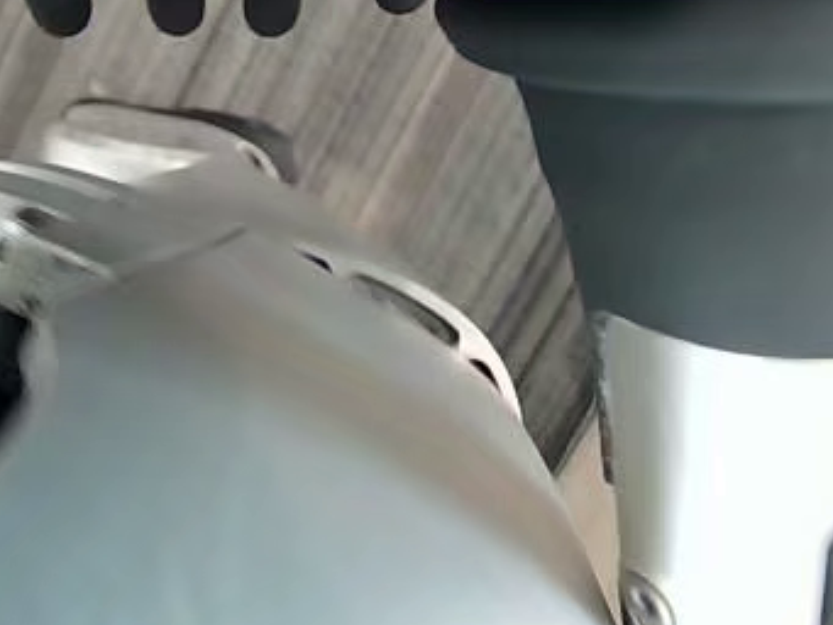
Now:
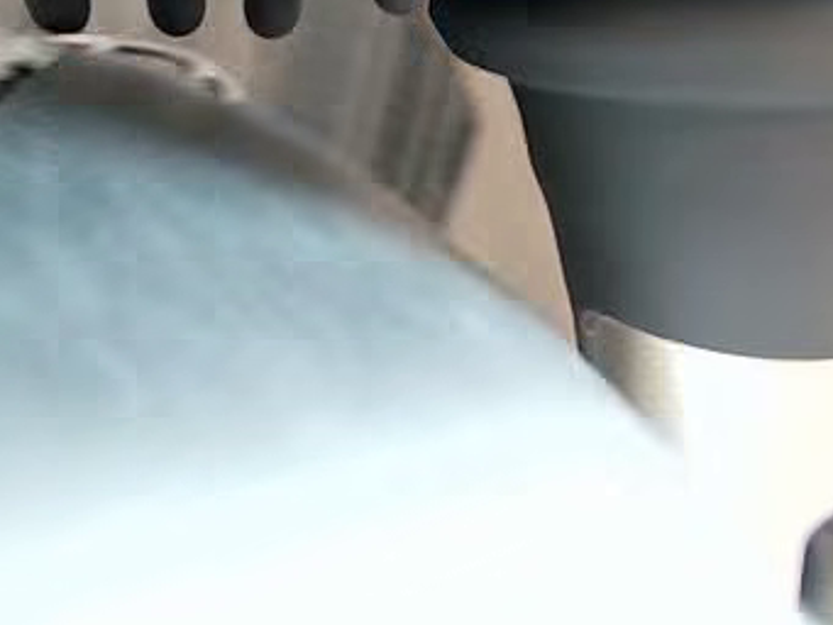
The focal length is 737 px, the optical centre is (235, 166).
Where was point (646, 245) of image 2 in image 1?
on the gripper
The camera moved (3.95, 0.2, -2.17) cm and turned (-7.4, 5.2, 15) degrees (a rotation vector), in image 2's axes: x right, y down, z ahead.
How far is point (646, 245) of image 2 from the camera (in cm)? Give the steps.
Match in image 1: it moves with the camera, so can't triangulate
Depth ~ 6.5 cm
